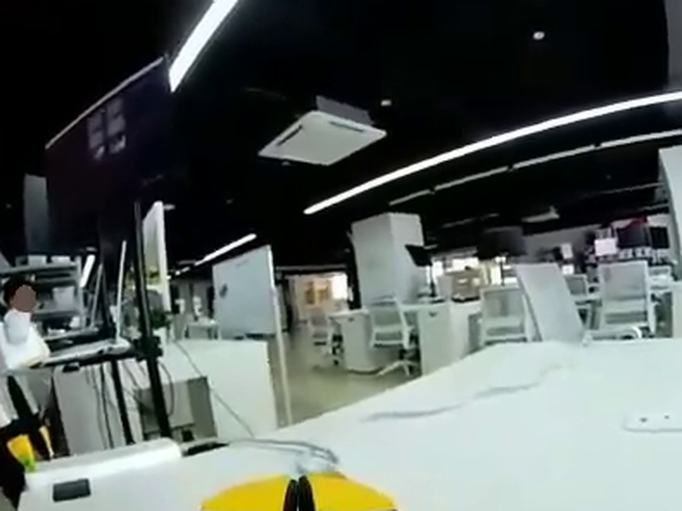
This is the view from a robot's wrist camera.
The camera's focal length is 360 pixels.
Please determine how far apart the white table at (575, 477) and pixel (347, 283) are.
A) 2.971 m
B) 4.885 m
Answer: B) 4.885 m
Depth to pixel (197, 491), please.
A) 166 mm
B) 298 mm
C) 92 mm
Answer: B) 298 mm
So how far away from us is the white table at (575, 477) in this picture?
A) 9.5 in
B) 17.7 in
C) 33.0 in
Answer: A) 9.5 in
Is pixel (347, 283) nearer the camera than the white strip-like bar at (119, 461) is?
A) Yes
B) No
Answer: B) No
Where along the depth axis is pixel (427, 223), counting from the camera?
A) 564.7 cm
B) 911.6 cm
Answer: A) 564.7 cm
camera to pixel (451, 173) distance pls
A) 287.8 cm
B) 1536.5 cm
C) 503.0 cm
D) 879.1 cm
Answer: C) 503.0 cm
